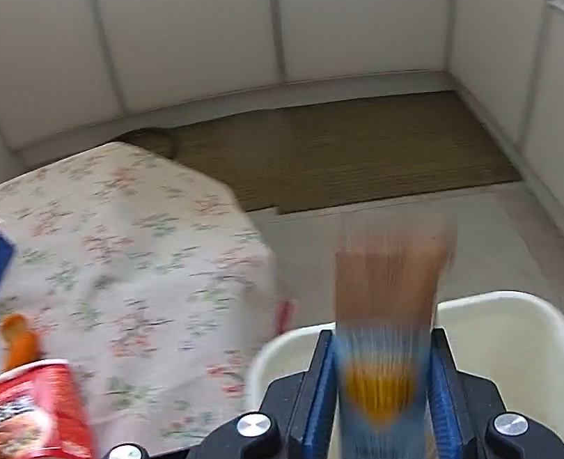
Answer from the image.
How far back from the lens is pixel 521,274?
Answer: Somewhere near 59 centimetres.
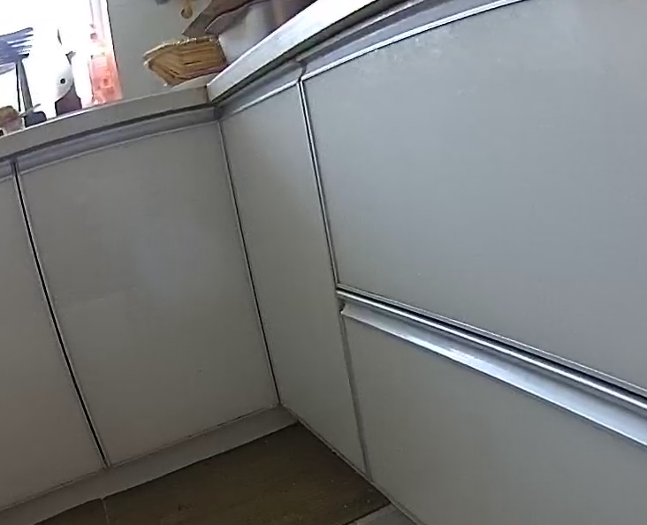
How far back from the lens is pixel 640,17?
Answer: Somewhere near 28 centimetres.
